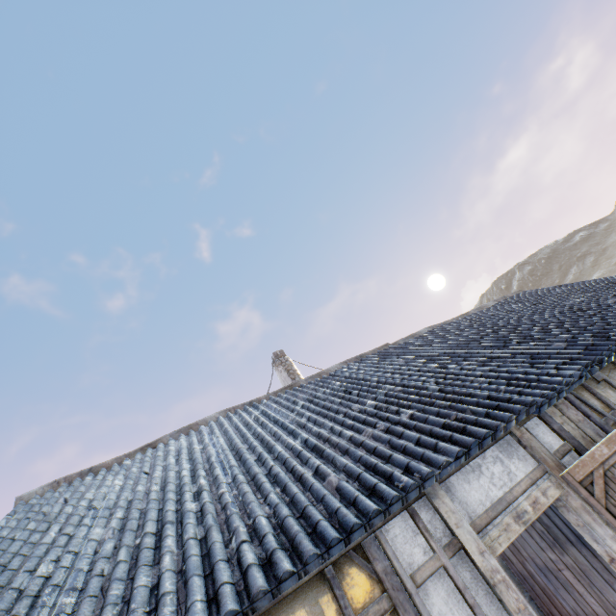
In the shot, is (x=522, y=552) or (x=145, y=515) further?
(x=522, y=552)

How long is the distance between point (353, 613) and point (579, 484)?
2.57 meters

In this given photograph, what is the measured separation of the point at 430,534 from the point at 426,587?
0.37 metres

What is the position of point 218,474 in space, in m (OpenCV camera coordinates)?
(-1.05, 1.97, 3.64)

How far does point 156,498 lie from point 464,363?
4.66 metres

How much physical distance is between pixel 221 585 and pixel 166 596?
0.41m

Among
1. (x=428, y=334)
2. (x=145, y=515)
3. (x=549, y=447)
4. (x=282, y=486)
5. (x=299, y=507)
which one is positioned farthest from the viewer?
(x=428, y=334)

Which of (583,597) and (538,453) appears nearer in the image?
(538,453)

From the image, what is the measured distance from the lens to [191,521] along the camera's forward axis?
289 cm

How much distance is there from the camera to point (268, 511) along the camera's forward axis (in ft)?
9.01

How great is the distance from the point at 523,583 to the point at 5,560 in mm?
6988

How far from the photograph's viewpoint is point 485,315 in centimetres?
838

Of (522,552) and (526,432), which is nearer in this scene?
(526,432)

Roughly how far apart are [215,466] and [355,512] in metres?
2.21

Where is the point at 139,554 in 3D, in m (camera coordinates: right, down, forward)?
(-1.45, 2.11, 2.64)

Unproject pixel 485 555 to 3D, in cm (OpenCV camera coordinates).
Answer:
(153, 214, 265)

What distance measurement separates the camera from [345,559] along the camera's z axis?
2.58 meters

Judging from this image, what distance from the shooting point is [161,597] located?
2086 millimetres

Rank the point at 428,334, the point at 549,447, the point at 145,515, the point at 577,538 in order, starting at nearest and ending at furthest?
the point at 145,515 → the point at 549,447 → the point at 577,538 → the point at 428,334

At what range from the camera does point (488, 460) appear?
3320 millimetres

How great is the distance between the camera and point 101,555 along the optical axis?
2.77m

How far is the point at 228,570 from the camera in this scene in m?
2.19

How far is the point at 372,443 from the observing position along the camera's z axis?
3.28 meters
